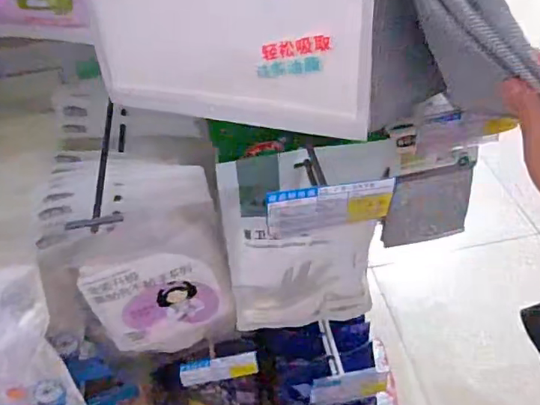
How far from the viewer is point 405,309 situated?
5.037 ft

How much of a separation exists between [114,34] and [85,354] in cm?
39.8

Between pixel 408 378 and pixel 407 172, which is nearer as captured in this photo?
pixel 407 172

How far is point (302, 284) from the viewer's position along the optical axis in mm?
559

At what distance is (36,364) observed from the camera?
1.746ft

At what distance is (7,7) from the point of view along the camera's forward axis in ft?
1.29

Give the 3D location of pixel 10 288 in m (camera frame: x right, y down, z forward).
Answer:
(-0.241, 0.079, 0.489)

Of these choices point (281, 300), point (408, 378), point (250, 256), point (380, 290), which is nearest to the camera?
point (250, 256)

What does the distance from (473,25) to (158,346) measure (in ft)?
1.55

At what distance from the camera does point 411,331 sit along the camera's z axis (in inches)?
59.14

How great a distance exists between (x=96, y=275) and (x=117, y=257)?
25 mm

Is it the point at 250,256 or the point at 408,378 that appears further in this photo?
the point at 408,378

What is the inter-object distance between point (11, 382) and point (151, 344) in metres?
0.14

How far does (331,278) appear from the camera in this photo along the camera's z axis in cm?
55.5

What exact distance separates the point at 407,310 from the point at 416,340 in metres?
0.09

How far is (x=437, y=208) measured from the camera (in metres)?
0.58

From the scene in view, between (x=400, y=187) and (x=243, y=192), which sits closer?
(x=243, y=192)

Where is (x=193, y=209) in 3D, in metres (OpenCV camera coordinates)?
(-0.071, 0.006, 0.484)

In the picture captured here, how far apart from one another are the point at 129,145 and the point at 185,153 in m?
0.06

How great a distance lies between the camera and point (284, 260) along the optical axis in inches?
20.80

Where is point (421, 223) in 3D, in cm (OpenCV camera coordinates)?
(17.0, 2.3, 58.6)

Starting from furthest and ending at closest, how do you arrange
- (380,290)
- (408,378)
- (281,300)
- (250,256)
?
(380,290) > (408,378) > (281,300) > (250,256)

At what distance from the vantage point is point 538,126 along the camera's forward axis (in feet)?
1.17
